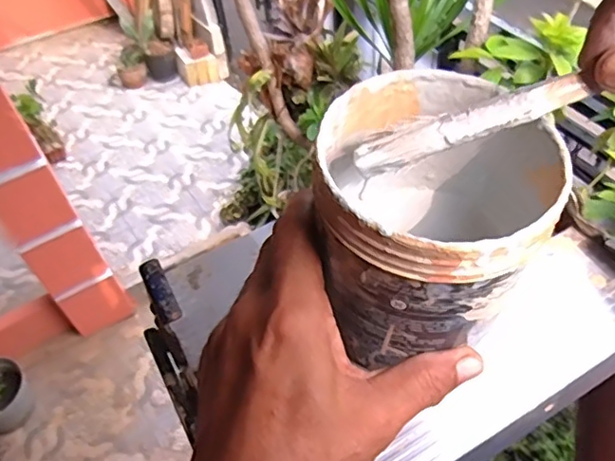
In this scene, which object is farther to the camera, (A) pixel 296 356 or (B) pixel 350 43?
(B) pixel 350 43

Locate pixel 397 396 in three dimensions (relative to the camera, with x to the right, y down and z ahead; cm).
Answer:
(3.9, 7.3, 25.0)

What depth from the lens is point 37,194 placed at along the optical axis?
2.041 metres

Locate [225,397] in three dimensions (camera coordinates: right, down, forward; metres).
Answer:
(-0.035, 0.072, 0.244)

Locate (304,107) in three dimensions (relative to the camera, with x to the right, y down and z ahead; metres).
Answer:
(-0.012, -0.444, 2.053)

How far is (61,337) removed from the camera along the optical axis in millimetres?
2580

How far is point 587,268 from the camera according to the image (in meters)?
0.367

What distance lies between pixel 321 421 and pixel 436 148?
12.2cm

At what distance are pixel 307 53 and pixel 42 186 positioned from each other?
1057mm

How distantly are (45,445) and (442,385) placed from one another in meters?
2.428

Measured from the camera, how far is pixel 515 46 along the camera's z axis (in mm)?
1264

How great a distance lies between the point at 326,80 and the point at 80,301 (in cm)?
143.6

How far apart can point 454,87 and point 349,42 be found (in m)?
1.755

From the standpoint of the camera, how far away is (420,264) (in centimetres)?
21.4

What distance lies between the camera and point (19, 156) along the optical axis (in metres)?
1.914

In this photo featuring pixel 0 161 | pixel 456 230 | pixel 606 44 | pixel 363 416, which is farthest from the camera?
pixel 0 161

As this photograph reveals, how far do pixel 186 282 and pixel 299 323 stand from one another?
0.553ft

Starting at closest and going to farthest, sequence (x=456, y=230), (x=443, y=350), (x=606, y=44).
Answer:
1. (x=606, y=44)
2. (x=443, y=350)
3. (x=456, y=230)

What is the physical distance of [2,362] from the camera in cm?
233.9

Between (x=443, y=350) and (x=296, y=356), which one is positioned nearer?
(x=296, y=356)

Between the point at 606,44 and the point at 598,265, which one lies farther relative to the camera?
the point at 598,265

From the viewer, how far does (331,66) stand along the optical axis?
1934mm

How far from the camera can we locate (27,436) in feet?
7.462
